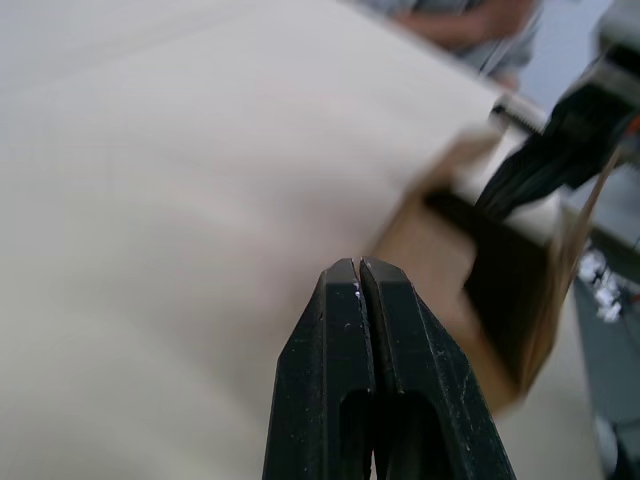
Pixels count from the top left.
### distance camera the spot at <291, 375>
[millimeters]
62 mm.

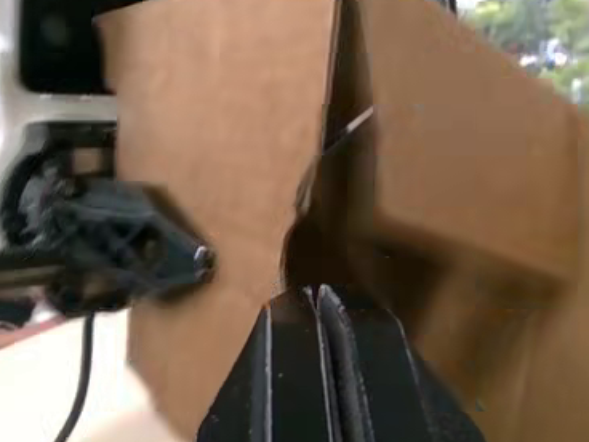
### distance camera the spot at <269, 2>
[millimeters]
107 mm.

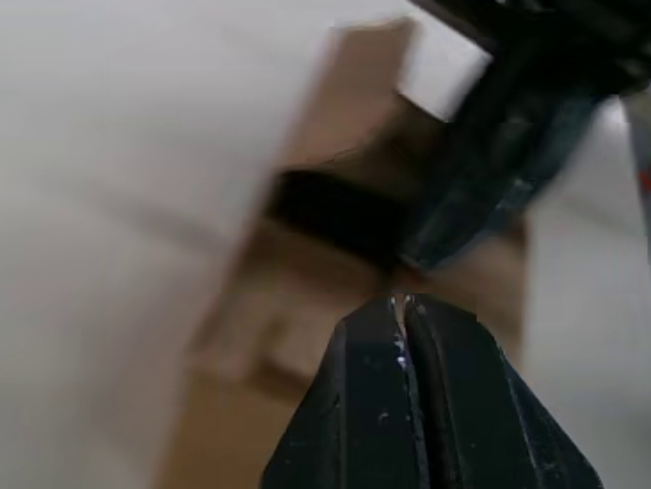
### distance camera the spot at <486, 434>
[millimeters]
63 mm.

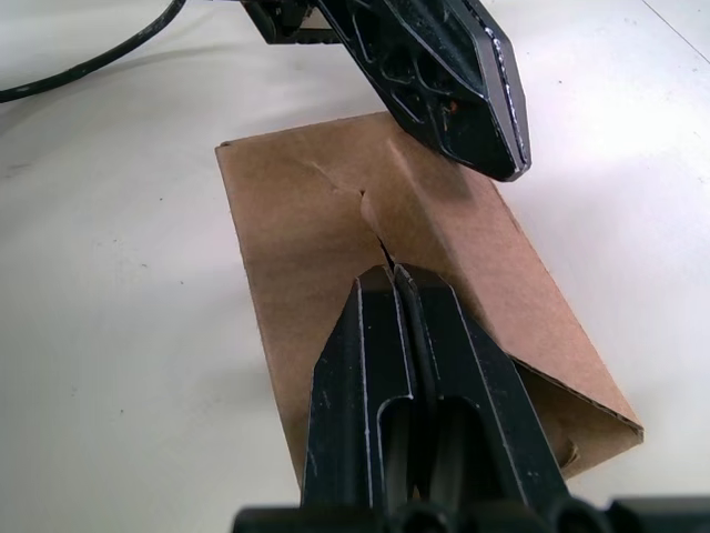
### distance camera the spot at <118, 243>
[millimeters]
157 mm.

